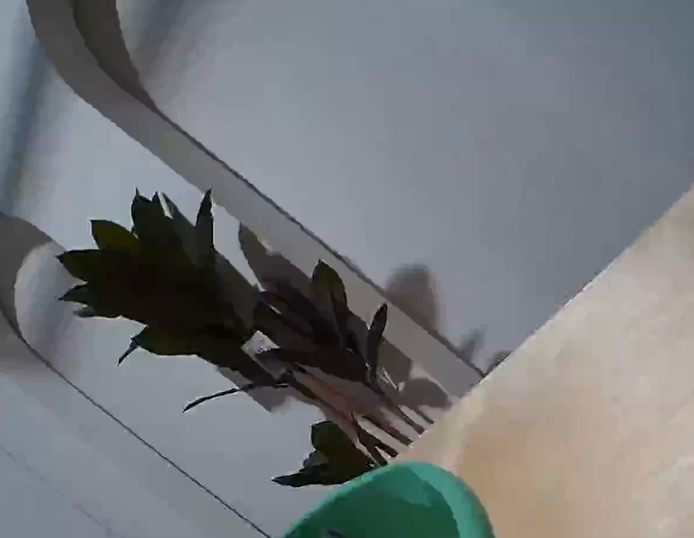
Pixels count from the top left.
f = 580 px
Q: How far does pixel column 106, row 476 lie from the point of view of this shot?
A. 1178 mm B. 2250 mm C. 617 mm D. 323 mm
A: B
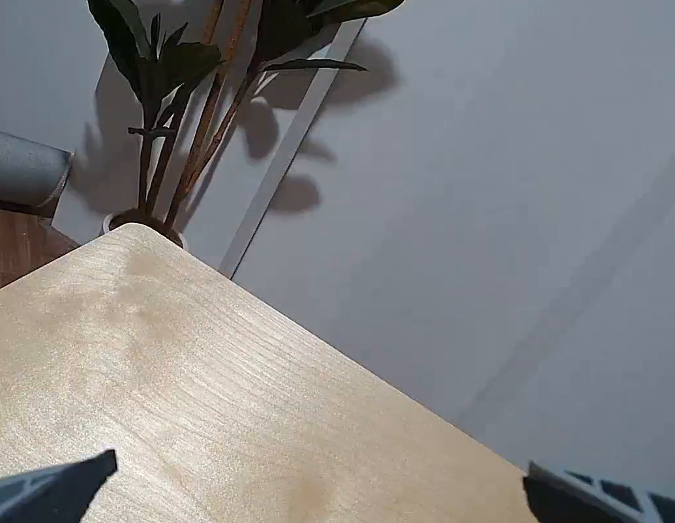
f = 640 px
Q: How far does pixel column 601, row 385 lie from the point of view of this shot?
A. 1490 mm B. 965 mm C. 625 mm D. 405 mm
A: A
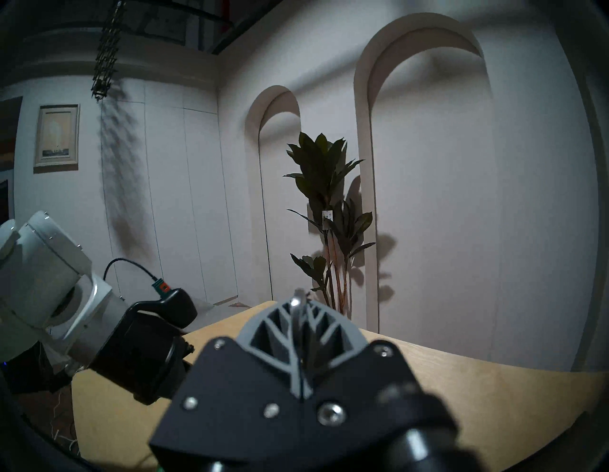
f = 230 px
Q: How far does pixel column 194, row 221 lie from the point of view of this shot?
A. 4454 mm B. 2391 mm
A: B
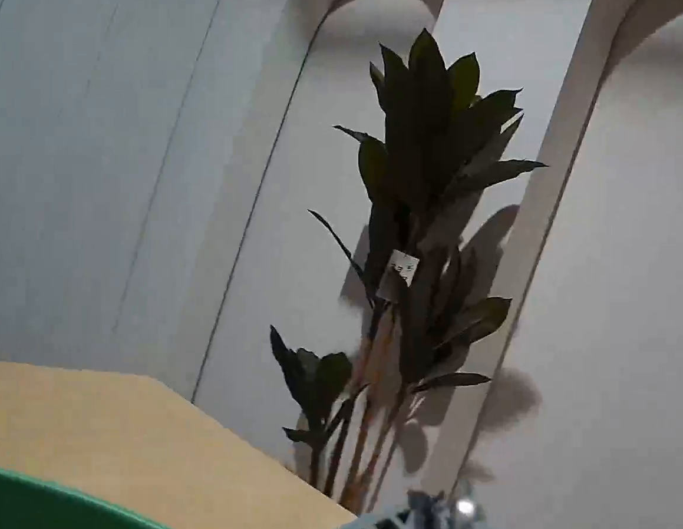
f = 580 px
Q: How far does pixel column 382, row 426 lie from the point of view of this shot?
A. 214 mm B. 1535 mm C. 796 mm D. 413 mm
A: B
